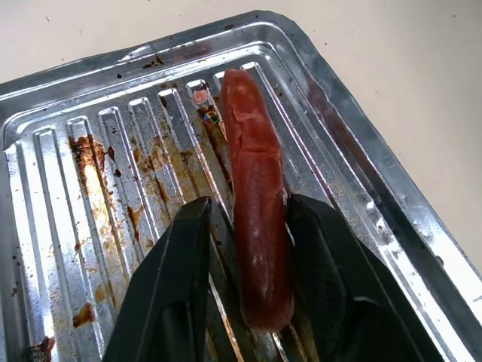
Measured across, the sausage comes to 0.6 in.
A ruler laid along the sausage would read about 3.6 in.
The sausage has a depth from the camera of 3.5 in.
